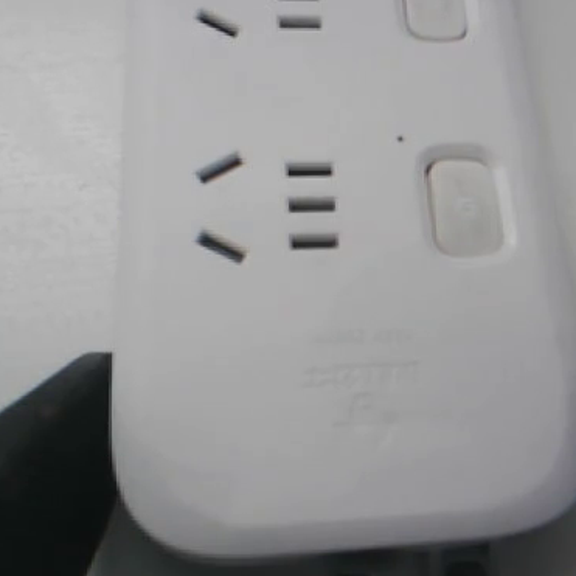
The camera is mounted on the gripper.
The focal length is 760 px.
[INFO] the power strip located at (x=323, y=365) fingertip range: 0.015 metres.
